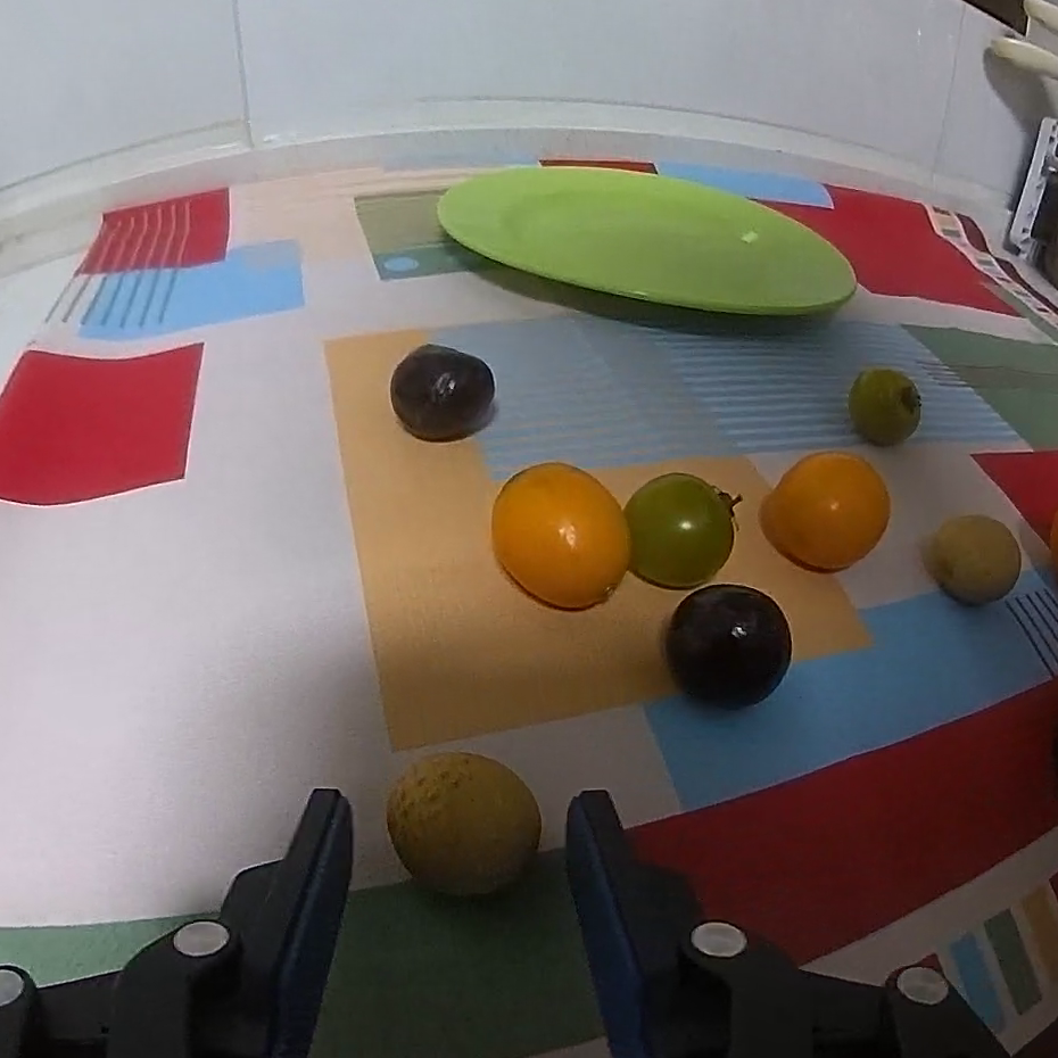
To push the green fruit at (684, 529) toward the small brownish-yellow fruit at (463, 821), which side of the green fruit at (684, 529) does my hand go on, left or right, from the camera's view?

right

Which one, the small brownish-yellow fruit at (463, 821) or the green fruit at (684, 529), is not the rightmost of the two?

the small brownish-yellow fruit

